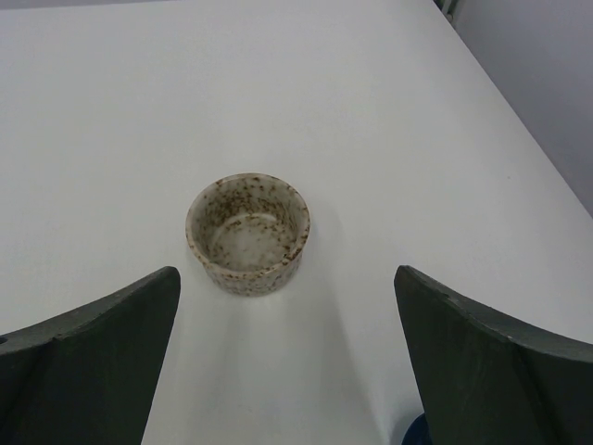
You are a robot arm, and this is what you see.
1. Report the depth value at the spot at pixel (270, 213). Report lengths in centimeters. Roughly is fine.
The spot at pixel (270, 213) sits about 25 centimeters away.
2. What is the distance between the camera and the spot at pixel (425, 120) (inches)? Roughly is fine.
The camera is 13 inches from the spot at pixel (425, 120).
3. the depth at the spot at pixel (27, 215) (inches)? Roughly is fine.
The camera is 10 inches from the spot at pixel (27, 215).
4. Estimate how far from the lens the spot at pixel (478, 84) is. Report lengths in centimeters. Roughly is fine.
Around 36 centimeters.
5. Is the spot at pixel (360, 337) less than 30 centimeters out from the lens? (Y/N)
Y
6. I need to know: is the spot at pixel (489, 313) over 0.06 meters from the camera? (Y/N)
Y
